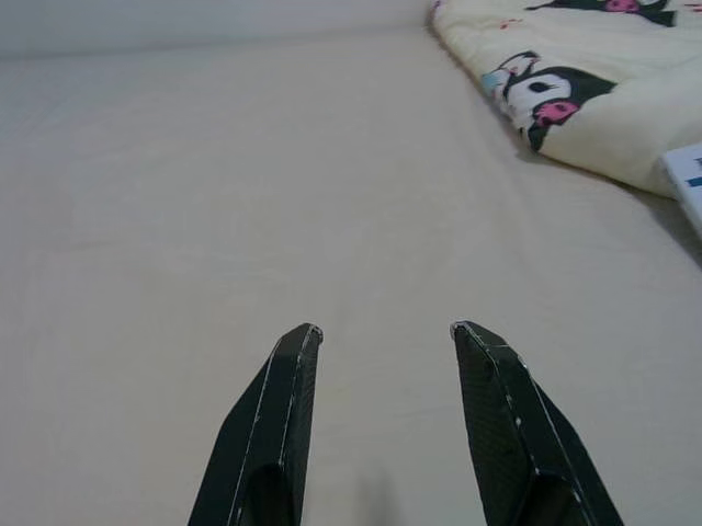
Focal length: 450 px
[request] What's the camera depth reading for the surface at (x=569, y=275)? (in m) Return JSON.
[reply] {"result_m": 0.342}
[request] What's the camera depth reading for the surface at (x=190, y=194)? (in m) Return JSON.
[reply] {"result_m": 0.457}
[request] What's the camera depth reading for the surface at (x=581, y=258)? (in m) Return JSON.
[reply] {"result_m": 0.354}
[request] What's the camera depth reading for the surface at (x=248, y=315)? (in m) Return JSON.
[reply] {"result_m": 0.332}
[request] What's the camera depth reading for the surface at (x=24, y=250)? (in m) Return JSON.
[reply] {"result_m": 0.404}
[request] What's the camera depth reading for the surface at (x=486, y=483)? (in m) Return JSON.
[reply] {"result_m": 0.085}
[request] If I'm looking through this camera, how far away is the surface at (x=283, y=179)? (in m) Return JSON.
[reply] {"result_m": 0.470}
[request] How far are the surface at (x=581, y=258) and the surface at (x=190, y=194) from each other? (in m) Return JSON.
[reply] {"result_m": 0.367}
